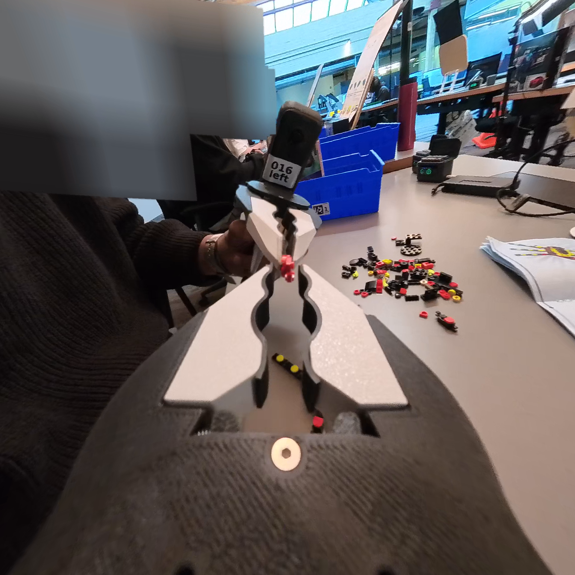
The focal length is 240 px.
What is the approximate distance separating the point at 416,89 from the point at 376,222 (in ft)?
2.176

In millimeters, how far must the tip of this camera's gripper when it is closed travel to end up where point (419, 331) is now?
198

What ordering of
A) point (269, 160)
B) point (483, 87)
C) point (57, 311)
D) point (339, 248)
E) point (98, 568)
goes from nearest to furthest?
point (98, 568)
point (57, 311)
point (269, 160)
point (339, 248)
point (483, 87)

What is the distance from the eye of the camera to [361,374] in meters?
0.071

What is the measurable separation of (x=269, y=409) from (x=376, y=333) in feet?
0.610

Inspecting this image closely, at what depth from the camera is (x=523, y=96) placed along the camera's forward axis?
5.011ft

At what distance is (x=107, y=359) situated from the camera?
0.227m

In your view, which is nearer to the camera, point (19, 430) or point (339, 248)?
point (19, 430)

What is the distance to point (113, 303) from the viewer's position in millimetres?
258

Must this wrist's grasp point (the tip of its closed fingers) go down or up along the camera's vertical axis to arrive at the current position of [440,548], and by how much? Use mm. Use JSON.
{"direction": "down", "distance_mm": 56}

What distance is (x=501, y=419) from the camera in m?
0.185

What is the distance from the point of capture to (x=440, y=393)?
0.066 m

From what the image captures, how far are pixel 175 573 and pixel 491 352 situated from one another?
28.7 centimetres

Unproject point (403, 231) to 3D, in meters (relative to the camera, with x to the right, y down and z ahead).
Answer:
(0.223, -0.109, 0.464)

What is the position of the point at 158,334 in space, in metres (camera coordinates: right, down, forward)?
(-0.167, 0.061, 0.311)

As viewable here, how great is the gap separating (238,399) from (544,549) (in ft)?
0.661

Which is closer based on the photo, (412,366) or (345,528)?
(345,528)

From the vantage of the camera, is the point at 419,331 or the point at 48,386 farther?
the point at 419,331

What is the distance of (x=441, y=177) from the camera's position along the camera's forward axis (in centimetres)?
61.9

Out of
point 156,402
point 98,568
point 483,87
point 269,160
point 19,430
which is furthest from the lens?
point 483,87

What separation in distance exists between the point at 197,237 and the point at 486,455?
0.368 metres

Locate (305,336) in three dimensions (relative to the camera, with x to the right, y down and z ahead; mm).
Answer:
(22, 61, 301)

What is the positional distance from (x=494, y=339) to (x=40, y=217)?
1.420 feet

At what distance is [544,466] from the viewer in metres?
0.159

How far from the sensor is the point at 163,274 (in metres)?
0.364

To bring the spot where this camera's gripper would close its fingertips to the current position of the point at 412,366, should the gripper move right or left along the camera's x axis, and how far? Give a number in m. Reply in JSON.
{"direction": "right", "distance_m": 0.038}

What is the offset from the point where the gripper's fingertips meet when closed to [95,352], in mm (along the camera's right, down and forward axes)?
(-176, 73, 67)
